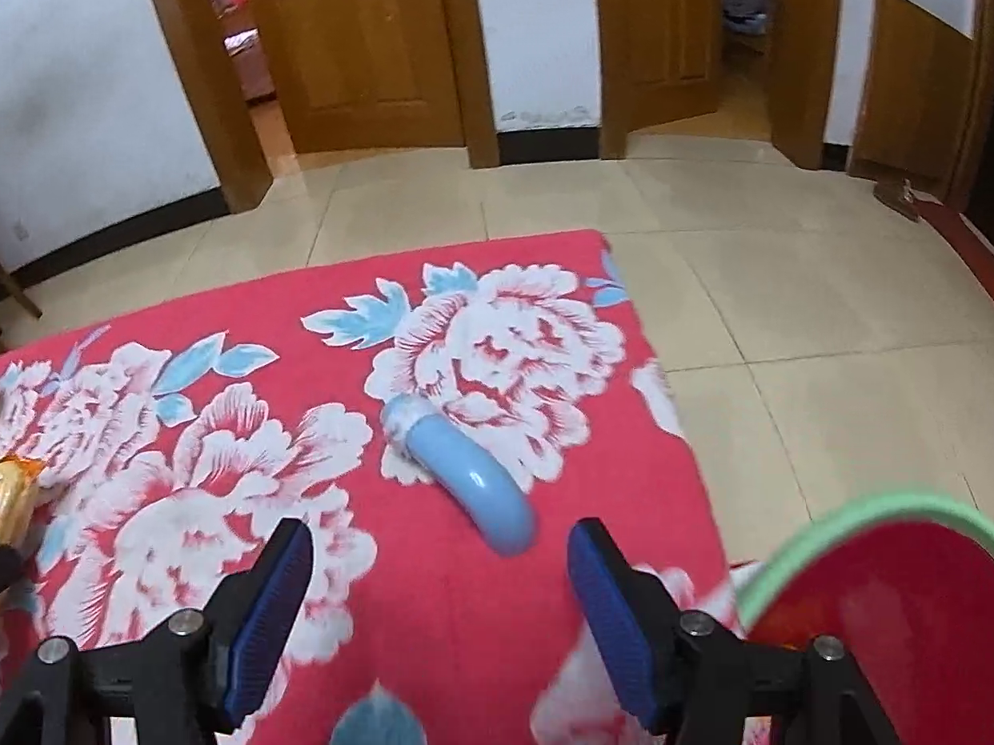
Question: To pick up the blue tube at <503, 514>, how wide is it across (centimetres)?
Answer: 1.8 centimetres

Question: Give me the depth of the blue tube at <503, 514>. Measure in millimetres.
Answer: 149 millimetres

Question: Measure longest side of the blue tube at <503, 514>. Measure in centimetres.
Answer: 7.1 centimetres

